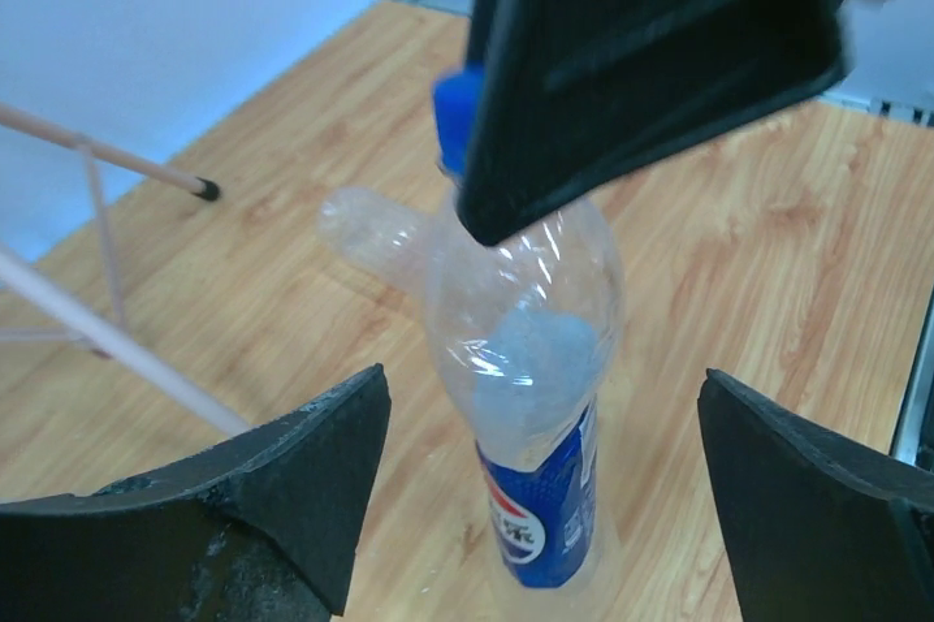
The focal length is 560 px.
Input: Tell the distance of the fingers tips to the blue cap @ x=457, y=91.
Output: Estimated at 7 centimeters.
